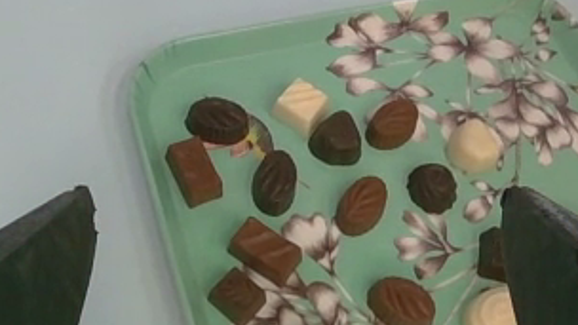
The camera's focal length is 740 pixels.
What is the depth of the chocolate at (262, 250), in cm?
37.5
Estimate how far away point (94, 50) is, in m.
0.45
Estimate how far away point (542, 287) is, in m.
0.12
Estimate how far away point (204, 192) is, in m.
0.40
